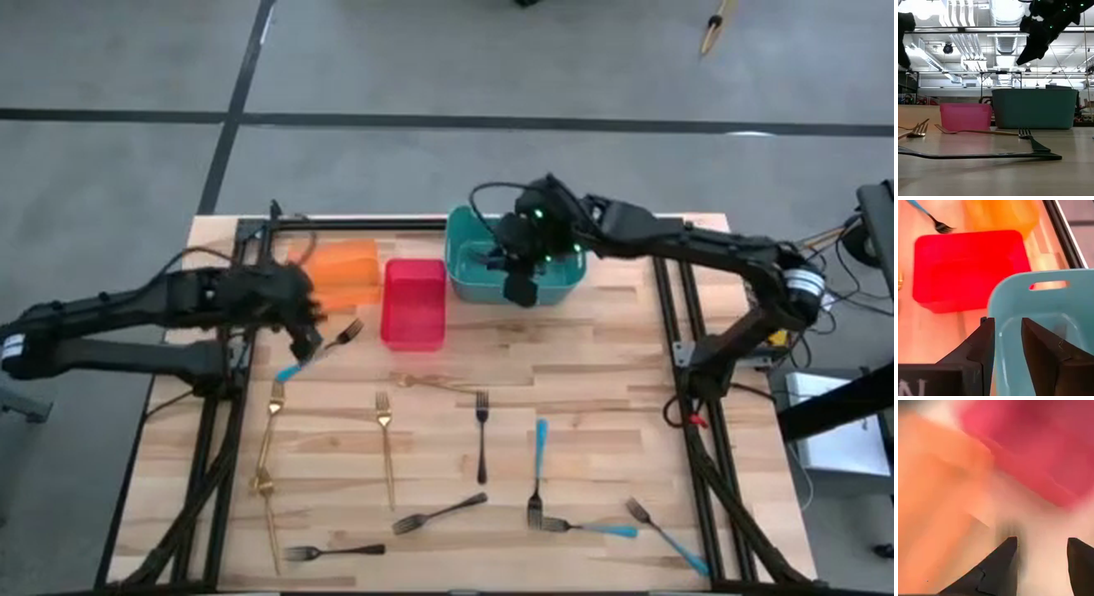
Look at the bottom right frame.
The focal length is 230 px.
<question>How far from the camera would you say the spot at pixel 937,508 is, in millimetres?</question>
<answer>284 mm</answer>
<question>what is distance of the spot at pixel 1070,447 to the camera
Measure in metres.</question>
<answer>0.307 m</answer>
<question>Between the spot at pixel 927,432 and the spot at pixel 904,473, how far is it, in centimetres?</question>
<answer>6.3 cm</answer>
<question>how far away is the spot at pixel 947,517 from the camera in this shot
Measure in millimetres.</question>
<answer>280 mm</answer>
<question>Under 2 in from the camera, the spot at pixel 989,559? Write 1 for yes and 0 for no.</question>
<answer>0</answer>
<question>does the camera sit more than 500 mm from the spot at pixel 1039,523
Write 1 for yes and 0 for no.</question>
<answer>0</answer>
